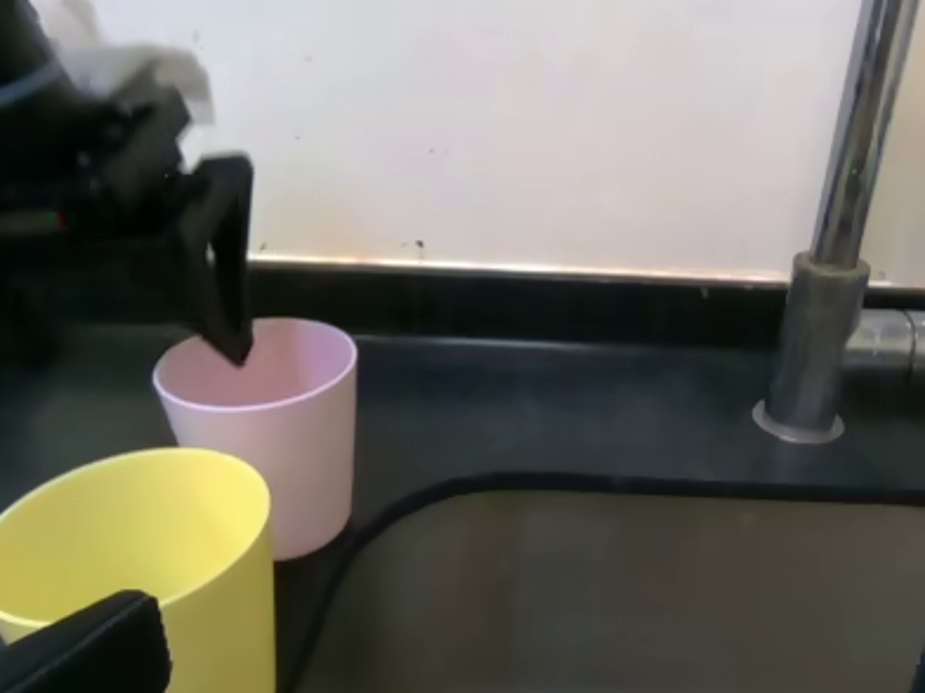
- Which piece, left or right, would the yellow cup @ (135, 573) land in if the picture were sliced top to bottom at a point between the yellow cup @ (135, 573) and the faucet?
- left
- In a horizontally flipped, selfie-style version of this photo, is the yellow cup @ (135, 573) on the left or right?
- right
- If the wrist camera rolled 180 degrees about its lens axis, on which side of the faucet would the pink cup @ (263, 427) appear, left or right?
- right
